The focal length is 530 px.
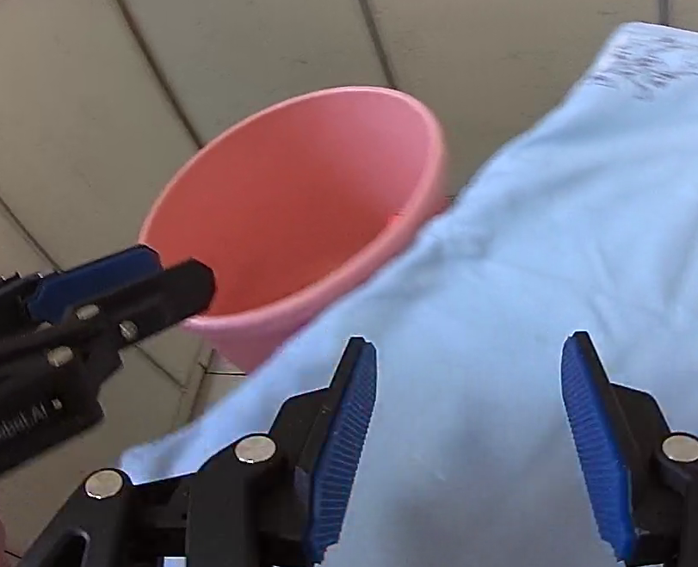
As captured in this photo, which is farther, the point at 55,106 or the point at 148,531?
the point at 55,106

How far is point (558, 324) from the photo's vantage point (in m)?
0.22

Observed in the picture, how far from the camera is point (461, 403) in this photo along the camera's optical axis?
0.700 feet

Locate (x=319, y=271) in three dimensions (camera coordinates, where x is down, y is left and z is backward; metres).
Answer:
(-0.011, 0.028, -0.510)

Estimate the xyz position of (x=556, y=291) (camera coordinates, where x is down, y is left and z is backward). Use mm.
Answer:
(5, -93, -227)

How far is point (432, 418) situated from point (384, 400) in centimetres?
2.4

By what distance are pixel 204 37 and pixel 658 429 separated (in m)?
0.82

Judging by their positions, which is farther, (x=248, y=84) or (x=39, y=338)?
(x=248, y=84)

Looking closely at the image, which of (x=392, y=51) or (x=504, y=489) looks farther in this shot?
(x=392, y=51)

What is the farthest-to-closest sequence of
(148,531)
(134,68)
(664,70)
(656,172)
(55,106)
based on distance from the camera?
(134,68)
(55,106)
(664,70)
(656,172)
(148,531)

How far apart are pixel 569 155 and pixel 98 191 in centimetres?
65.7

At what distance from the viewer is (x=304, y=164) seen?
443 millimetres

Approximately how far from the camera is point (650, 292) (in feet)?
0.68

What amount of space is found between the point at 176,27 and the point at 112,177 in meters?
0.25

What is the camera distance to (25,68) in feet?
1.84

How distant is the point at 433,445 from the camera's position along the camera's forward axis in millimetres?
207

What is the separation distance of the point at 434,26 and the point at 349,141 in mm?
338

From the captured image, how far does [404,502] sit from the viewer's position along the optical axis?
19.6 cm

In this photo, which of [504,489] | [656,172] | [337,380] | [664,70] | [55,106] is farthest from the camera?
[55,106]

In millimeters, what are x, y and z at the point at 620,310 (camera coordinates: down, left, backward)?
(14, -116, -208)

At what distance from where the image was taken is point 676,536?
0.06m

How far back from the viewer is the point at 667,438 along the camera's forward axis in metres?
0.07

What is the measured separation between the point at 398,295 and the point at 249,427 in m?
0.10
